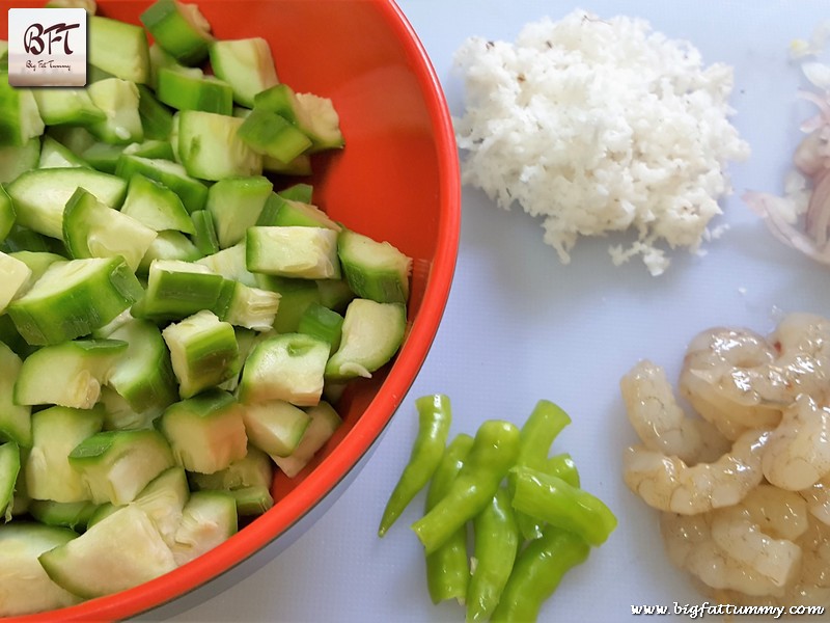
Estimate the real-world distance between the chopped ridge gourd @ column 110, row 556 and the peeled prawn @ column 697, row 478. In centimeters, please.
17.7 cm
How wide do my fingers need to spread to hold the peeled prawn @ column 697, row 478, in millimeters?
15 mm
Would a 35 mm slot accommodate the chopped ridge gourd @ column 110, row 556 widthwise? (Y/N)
Y
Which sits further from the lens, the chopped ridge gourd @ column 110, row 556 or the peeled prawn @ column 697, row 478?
the peeled prawn
